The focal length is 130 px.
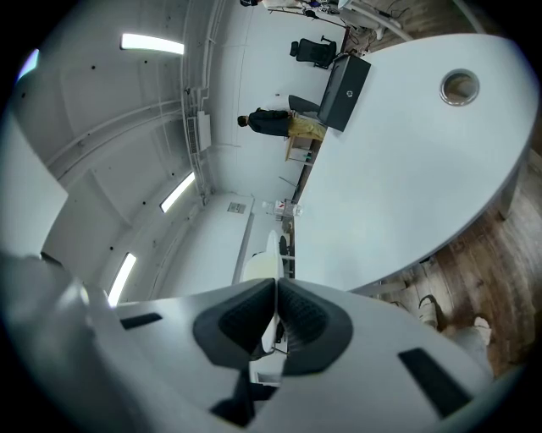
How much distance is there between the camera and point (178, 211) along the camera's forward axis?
2634 millimetres

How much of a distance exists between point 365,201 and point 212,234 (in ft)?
10.72

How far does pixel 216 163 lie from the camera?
10.671 feet

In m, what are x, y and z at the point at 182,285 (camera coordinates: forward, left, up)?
(2.148, 1.941, -1.476)

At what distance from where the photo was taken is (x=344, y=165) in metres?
0.35

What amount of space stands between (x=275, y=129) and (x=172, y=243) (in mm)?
2934

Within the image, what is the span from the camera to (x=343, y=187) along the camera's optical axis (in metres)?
0.35

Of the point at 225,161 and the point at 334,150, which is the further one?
the point at 225,161

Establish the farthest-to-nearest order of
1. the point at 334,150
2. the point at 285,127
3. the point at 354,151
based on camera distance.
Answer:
the point at 285,127, the point at 334,150, the point at 354,151

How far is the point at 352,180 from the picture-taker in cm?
30.5

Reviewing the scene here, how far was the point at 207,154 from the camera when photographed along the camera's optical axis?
9.933 ft

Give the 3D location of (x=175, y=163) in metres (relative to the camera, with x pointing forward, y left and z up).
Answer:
(2.321, 2.209, 1.150)

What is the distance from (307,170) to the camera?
9.986ft

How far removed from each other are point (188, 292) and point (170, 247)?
1.01 metres

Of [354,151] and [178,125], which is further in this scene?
[178,125]

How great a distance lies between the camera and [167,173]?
2.15m

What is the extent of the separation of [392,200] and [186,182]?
115.12 inches

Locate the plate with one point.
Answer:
(269,251)
